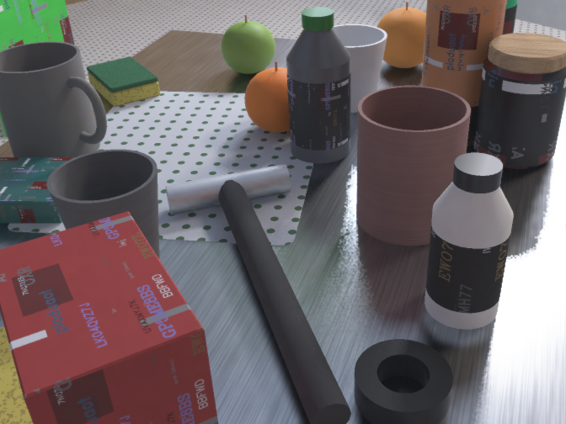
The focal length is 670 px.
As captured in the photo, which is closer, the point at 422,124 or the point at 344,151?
the point at 422,124

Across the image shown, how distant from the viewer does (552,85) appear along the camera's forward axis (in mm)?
597

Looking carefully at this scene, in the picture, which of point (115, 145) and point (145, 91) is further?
point (145, 91)

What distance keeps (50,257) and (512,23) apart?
61.5 cm

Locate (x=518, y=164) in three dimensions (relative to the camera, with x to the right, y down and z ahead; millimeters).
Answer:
(225, -46, 639)

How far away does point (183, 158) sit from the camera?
697 millimetres

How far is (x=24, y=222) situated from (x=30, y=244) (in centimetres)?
33.2

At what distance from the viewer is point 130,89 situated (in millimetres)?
814

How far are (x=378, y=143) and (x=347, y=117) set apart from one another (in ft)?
0.503

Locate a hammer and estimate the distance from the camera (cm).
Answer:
[269,281], 48.2 cm

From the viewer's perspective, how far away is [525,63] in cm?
59.0

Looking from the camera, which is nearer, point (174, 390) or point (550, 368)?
point (174, 390)

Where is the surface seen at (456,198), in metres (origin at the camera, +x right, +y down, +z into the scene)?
(0.111, -0.008, 0.429)

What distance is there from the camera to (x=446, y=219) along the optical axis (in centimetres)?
43.2

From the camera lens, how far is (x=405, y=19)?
83.4 cm

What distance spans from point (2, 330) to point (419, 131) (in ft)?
1.043

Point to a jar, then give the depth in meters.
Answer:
(522, 98), 0.604 meters

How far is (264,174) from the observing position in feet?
2.005

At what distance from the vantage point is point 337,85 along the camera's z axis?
63.4 centimetres

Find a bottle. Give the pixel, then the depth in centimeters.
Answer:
(319,91), 63.2 centimeters

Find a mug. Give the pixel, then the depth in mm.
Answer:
(407, 158), 510 mm
